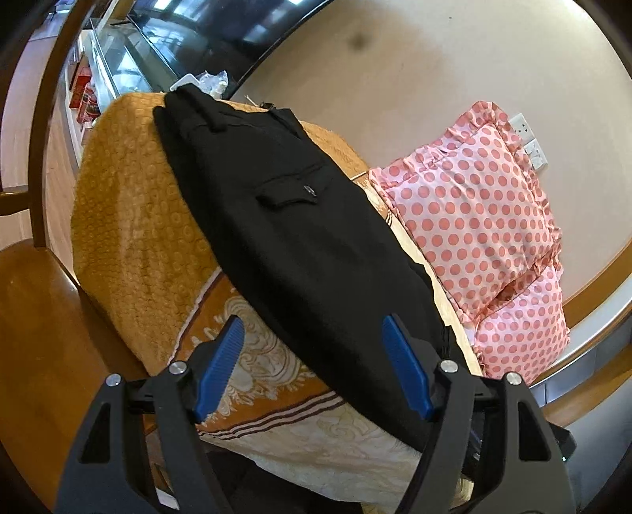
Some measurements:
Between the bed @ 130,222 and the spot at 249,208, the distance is eleven centimetres.
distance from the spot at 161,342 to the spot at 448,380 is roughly twenty-six centimetres
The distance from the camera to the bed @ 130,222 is fifteen centimetres.
